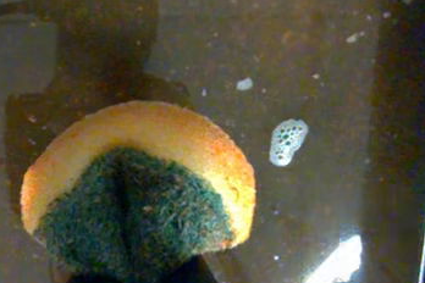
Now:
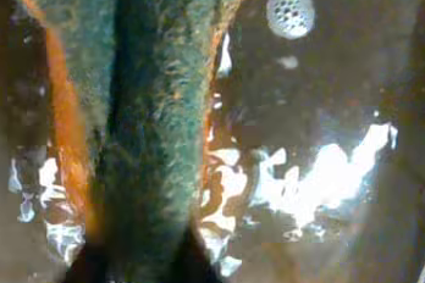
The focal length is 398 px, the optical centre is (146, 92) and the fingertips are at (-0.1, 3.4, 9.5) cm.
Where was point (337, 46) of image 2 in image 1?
[318, 168]
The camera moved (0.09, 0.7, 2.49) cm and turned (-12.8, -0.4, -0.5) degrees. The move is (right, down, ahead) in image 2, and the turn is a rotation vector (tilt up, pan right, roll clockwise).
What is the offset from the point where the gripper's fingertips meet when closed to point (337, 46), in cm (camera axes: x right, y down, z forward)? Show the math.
Same point in image 1: (318, 168)
Lens distortion: small
Corrected for the turn = (318, 168) rotated by (12.8, 0.4, 0.5) degrees = (318, 80)
Shift in y = 80 - 46 = 34 px
Pixels from centre = 80 - 92 = -12 px
Depth = (focal length · move down - pixels from centre · move ahead) / shift = (398 · 0.7 - (-12) · 2.49) / 34 = (278.6 - (-29.88)) / 34 = 308.48 / 34 = 9.1 cm
Right of the camera = (x - centre x) · depth / focal length = (337 - 146) · 9.1 / 398 = 4.4 cm
Down from the camera = (y - centre y) · depth / focal length = (46 - 92) · 9.1 / 398 = -1.1 cm
From the fingertips = (right, down, depth) - fingertips = (4.4, -1.1, 9.1) - (-0.1, 3.4, 9.5) = (4.5, -4.5, -0.4) cm
Between the fingers? no
